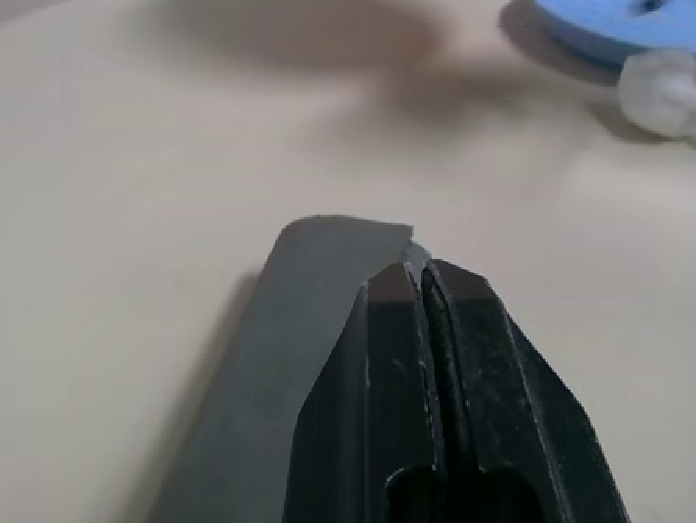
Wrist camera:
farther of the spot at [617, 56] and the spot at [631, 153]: The spot at [617, 56]
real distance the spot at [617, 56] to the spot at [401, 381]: 370 mm
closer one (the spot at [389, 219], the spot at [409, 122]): The spot at [389, 219]
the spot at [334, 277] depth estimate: 201 mm
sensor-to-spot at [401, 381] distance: 66 mm
